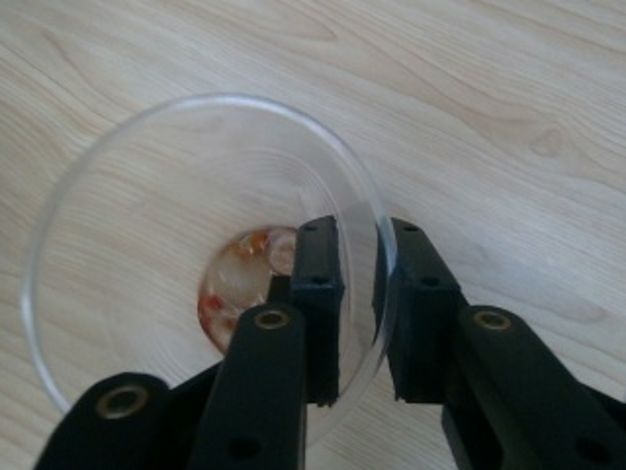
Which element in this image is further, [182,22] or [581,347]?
[182,22]

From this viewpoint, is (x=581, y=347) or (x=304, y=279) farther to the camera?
(x=581, y=347)

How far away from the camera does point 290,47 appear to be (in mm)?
193

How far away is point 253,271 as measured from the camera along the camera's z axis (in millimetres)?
168

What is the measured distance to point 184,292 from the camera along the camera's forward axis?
17.1 cm

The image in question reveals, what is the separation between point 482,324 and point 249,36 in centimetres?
17.1

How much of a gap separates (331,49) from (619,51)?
12.9cm

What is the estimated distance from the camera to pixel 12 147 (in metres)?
0.18

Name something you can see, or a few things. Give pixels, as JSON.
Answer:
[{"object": "clear cup", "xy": [194, 196]}]

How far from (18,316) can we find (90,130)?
0.273 feet

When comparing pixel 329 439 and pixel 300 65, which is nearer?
pixel 329 439

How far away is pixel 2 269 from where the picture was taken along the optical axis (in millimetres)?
174

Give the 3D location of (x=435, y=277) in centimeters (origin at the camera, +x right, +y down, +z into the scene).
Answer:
(2.4, 0.8, 8.2)

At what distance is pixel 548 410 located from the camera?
5.3 cm

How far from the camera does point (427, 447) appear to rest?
157 mm

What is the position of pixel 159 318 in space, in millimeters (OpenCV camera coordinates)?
(-61, 33, 169)

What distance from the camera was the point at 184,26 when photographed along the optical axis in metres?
0.20

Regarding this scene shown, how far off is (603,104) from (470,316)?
16.3 cm
